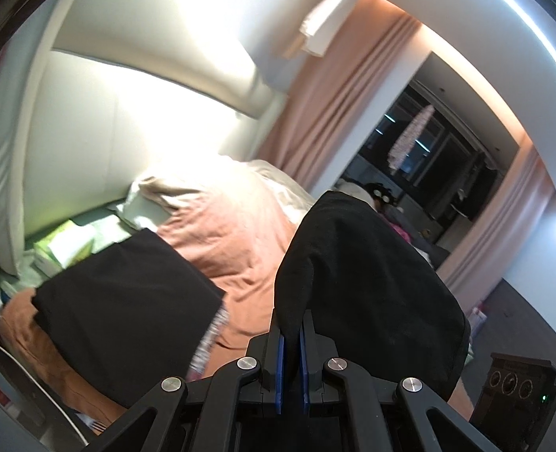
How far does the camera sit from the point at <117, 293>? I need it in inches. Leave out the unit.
10.7
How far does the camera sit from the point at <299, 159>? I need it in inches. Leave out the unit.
64.1
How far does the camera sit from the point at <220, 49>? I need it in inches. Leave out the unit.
25.5
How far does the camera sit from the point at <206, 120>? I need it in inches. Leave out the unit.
34.0
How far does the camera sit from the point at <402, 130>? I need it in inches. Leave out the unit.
85.2
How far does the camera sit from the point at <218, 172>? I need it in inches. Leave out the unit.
30.5
